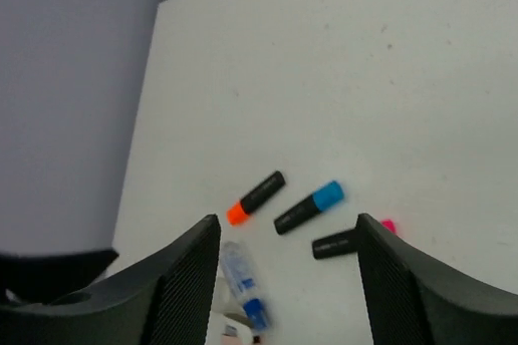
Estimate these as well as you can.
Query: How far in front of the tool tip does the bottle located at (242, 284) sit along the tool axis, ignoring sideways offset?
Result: 12.7 cm.
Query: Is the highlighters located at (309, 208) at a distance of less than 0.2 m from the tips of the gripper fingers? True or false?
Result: False.
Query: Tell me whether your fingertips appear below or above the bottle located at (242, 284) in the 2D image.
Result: Above.
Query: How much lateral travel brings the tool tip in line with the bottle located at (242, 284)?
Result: Left by 6.3 cm.
